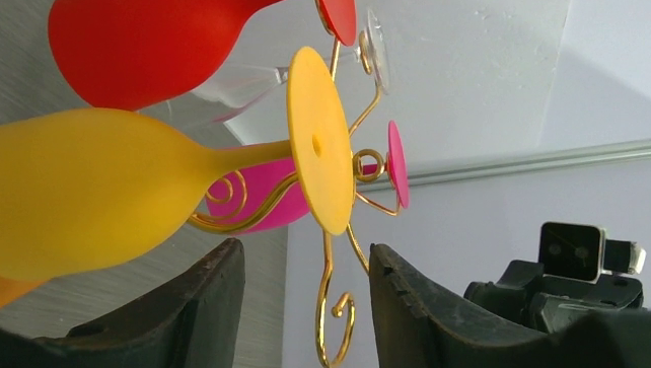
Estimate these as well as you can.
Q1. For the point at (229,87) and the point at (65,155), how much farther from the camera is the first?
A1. 18.0cm, approximately.

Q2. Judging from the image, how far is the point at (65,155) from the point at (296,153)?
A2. The distance is about 10.2cm.

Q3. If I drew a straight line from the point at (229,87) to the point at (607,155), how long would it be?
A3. approx 86.9cm

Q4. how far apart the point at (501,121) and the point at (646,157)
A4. Around 33.1cm.

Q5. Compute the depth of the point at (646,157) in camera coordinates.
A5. About 91.0cm.

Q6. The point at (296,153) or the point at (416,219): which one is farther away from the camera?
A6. I'd go with the point at (416,219).

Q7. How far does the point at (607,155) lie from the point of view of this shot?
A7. 91.9cm or so.

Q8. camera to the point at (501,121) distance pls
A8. Approximately 85.3cm.

